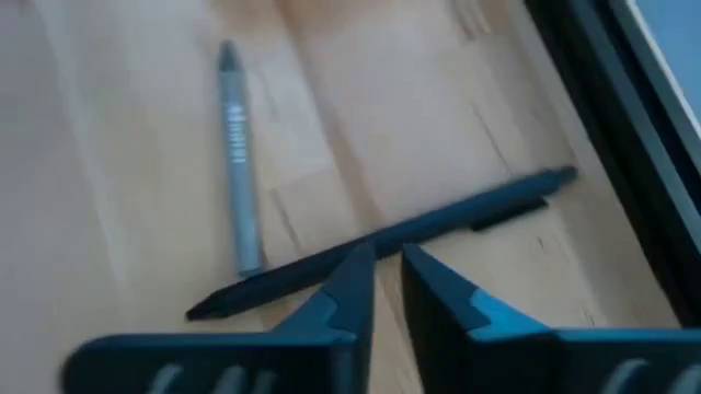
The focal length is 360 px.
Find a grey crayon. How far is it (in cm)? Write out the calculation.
Location: (237, 164)
Opposite edges: (227, 41), (251, 276)
Apparent size = √((251 - 227)² + (276 - 41)²) = 236 px
Physical size ≈ 9.1 cm
Distance from the camera = focal length · physical size / apparent size = 360 · 9.1 / 236 = 13.9 cm
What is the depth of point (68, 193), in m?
0.129
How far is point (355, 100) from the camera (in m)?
0.138
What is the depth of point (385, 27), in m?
0.142
